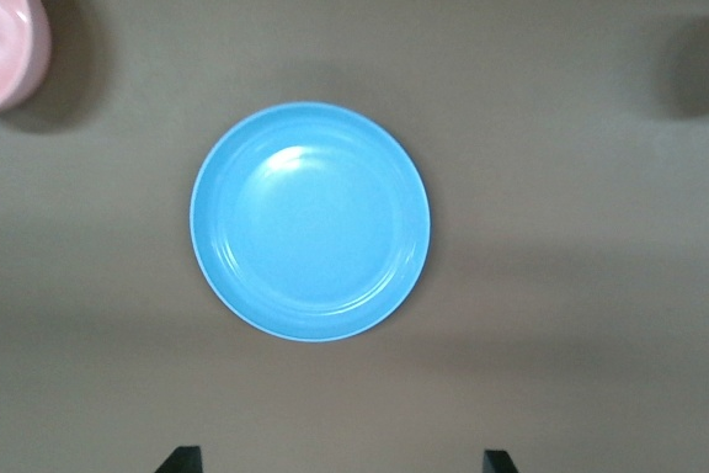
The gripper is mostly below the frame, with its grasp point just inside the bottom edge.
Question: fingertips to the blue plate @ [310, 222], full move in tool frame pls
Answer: left 4.5 centimeters; up 8.7 centimeters; forward 25.9 centimeters

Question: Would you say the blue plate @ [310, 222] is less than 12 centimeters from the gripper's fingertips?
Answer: no

